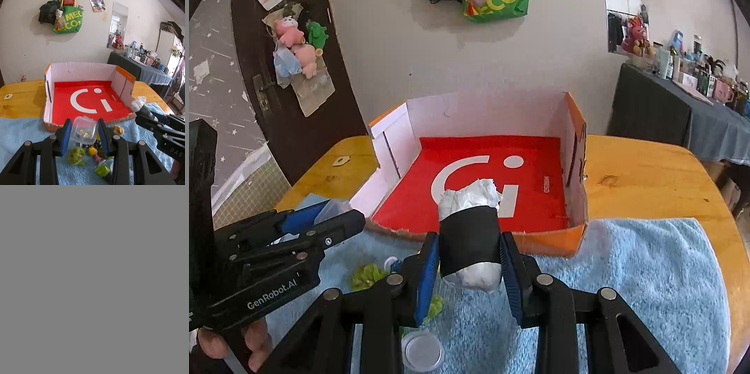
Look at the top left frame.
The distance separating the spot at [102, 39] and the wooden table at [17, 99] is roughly 138 centimeters.
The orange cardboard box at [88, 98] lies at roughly 33 centimeters from the camera.
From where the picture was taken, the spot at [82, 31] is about 103 centimeters away.
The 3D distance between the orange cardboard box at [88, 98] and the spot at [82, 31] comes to 115 centimeters.
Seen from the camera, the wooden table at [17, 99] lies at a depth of 25 centimeters.
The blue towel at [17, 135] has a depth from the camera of 15 centimeters.
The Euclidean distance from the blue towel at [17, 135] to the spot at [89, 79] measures 37 centimeters.
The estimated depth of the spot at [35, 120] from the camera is 20 centimeters.
